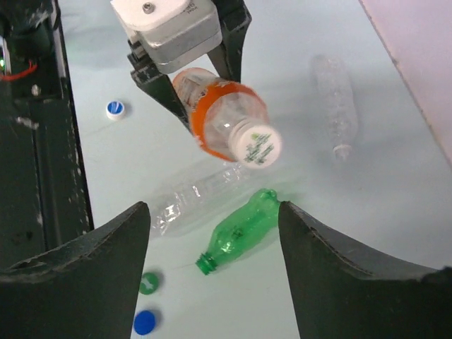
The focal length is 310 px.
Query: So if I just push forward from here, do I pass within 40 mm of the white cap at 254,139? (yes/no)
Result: Yes
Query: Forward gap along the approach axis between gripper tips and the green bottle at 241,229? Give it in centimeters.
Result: 13.4 cm
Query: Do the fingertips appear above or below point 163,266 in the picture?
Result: Above
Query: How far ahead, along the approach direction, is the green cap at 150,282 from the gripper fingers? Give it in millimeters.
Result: 67 mm
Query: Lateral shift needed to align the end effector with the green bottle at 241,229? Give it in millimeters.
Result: Right 41 mm
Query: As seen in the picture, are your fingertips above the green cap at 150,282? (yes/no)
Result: Yes
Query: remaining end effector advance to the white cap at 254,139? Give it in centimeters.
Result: 5.3 cm
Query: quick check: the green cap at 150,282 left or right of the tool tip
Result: Left
